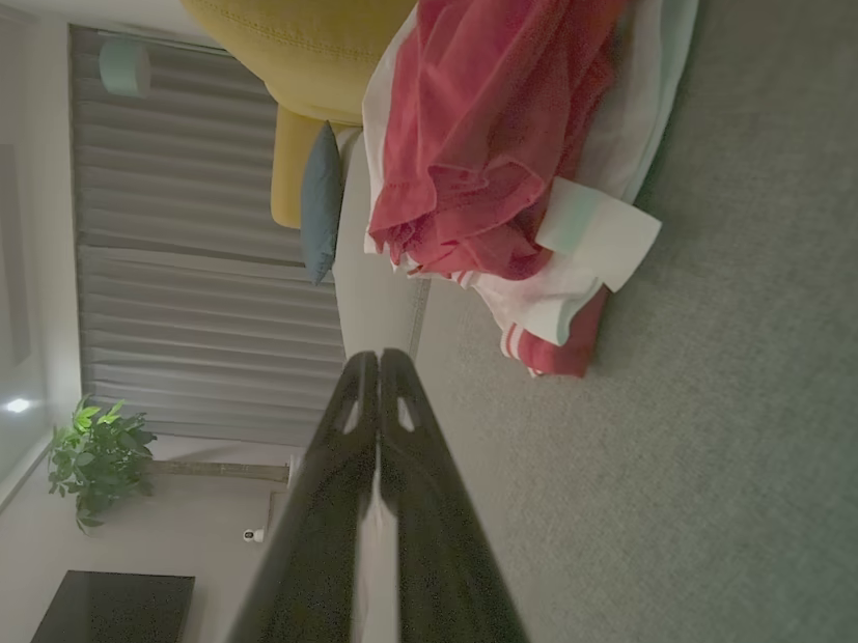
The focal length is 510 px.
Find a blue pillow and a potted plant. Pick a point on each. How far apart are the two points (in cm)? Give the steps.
Blue pillow: at (320, 190), depth ≈ 177.0 cm
Potted plant: at (99, 454), depth ≈ 342.4 cm
Offset across the image ≈ 214.0 cm
Depth offset = 342.4 − 177.0 = 165.4 cm
Distance = √(offset across the image² + depth offset²) = √(214.0² + 165.4²) = 270.5 cm
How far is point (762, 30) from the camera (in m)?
0.138
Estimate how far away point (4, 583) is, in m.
2.823
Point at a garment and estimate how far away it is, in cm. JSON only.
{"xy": [504, 68], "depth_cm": 15.7}
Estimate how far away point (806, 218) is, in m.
0.124
